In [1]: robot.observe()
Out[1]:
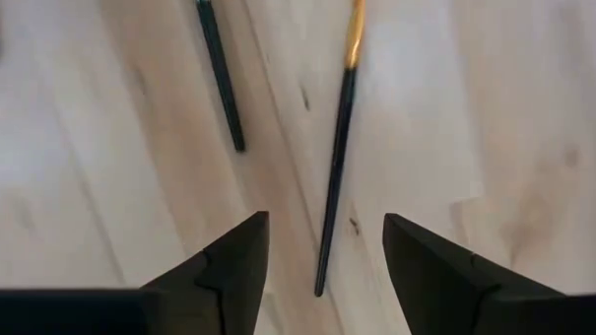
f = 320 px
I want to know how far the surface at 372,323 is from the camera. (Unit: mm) About 190 mm
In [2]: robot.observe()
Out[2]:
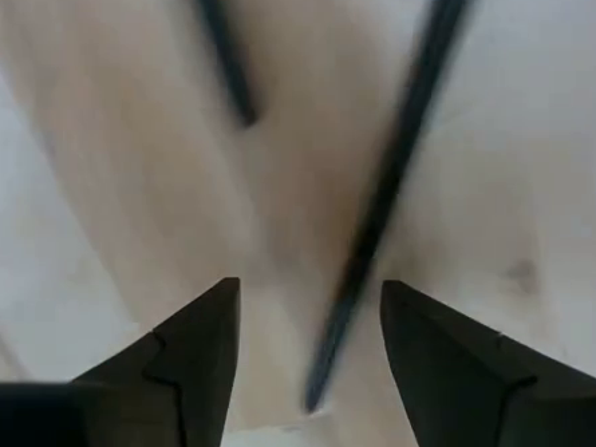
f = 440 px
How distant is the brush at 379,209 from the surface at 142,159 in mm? About 59 mm
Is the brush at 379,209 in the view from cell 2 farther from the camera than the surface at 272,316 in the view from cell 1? Nope
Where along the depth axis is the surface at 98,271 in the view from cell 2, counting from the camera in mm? About 117 mm
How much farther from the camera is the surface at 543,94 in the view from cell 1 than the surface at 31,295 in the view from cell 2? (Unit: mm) 42 mm
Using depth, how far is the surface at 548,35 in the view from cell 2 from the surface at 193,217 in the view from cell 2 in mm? About 87 mm
